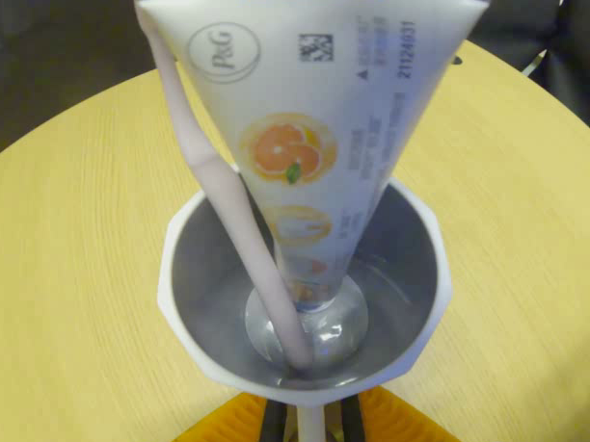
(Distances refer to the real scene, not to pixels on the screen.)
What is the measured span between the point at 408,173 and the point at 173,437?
0.28m

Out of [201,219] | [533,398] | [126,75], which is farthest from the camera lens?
[126,75]

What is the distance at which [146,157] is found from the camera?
25.9cm

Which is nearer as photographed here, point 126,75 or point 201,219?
point 201,219

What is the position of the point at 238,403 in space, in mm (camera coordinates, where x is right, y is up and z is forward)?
(-25, -85, 105)

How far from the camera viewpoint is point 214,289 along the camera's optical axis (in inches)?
4.39

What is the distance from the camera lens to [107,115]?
30.4cm

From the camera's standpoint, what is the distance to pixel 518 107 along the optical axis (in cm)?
29.5

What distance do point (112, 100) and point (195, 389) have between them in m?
0.38

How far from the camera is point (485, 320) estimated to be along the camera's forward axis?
0.568 ft

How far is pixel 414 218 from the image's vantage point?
0.09 meters

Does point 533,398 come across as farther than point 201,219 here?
Yes

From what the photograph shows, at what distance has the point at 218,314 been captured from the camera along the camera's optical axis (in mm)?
111

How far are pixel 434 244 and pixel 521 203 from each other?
21.1 centimetres

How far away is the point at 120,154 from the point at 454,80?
39.2 centimetres

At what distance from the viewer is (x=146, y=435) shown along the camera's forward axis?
0.463 feet

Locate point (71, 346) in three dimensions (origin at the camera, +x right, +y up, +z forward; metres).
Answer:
(-0.175, -0.102, 0.172)

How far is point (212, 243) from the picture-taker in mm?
106

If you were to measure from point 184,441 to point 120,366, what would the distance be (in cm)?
12.6

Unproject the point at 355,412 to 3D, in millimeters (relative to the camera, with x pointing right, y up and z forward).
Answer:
(22, -82, 94)

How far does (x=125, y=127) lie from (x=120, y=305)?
0.712ft

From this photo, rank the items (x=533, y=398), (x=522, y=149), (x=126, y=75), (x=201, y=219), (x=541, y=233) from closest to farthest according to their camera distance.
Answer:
1. (x=201, y=219)
2. (x=533, y=398)
3. (x=541, y=233)
4. (x=522, y=149)
5. (x=126, y=75)

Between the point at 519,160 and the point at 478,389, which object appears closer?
the point at 478,389
